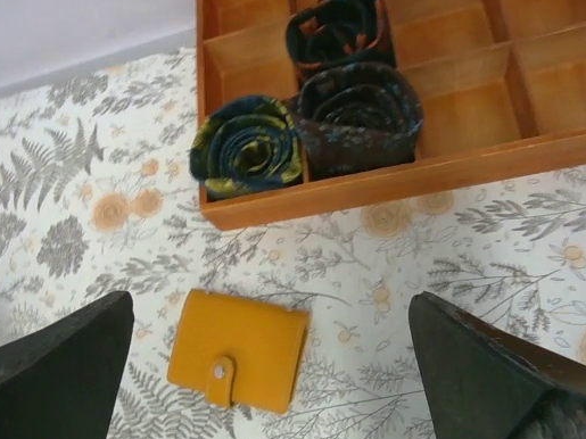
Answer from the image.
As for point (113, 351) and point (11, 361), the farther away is point (113, 351).
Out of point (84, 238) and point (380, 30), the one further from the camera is point (84, 238).
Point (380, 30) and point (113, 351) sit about 13 inches from each other.
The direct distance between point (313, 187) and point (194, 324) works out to 6 inches.
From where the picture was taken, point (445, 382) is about 5 inches away.
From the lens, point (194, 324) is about 15 inches away.
